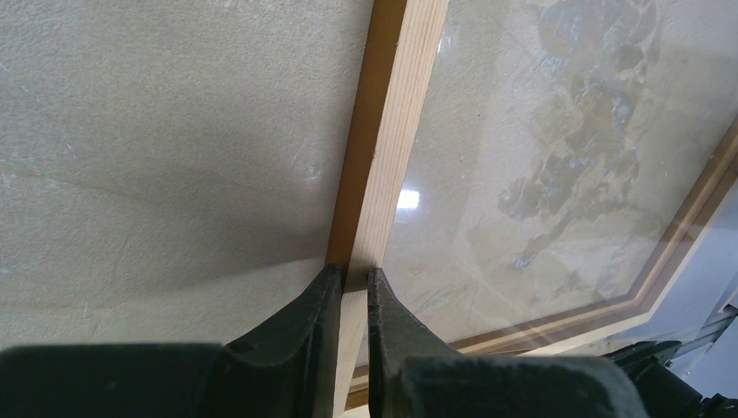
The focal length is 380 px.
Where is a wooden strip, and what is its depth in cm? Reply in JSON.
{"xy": [405, 23], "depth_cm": 11.3}
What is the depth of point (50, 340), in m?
0.122
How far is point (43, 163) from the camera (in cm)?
10.0
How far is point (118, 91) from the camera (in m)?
0.100
